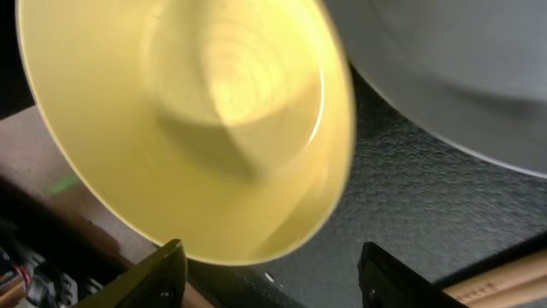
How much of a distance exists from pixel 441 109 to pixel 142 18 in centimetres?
12.8

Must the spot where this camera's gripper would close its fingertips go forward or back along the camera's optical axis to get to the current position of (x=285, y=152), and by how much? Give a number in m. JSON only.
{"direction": "forward", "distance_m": 0.034}

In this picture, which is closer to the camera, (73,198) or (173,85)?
(173,85)

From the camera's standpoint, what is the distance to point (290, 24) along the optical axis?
0.350 feet

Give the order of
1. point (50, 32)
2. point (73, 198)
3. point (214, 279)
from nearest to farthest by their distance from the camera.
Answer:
point (50, 32) < point (214, 279) < point (73, 198)

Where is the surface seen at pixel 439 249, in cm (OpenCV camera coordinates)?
(7.8, 4.4, 12.7)

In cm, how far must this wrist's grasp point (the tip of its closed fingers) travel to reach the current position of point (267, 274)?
9.4

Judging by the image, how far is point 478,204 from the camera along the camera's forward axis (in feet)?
0.366

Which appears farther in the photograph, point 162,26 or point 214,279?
point 214,279

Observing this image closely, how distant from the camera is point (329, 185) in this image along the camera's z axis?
3.29 inches

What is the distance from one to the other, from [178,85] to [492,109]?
0.421 feet

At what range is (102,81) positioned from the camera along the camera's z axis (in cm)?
12.3

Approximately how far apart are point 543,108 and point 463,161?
29 mm

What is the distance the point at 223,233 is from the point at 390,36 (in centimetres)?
10.0

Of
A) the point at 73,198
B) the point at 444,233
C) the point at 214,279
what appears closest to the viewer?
the point at 444,233

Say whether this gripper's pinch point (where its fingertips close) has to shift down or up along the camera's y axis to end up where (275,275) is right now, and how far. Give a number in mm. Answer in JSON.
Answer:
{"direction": "down", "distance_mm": 43}

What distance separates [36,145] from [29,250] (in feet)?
0.374

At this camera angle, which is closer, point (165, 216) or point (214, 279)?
point (165, 216)

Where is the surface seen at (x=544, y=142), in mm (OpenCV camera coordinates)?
(83, -3, 83)

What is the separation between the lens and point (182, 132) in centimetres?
14.4

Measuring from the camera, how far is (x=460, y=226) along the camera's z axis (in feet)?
0.388

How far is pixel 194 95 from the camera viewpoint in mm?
135

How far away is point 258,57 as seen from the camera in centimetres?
11.7

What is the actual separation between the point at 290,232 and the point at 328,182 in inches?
1.10

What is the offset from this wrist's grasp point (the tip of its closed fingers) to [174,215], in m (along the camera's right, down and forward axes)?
(-0.043, -0.007, 0.030)

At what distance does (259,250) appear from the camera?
0.347 ft

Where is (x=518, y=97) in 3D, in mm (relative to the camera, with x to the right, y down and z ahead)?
(80, -18, 89)
